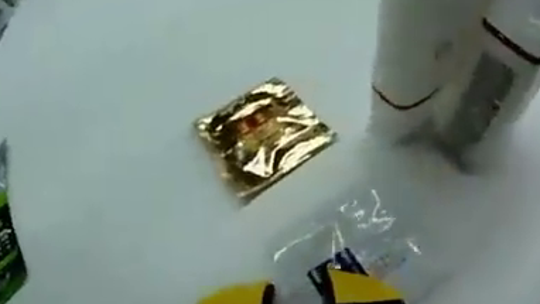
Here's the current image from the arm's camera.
<question>Check whether the width of the small gold foil packet is under 0.033 meters.</question>
<answer>No</answer>
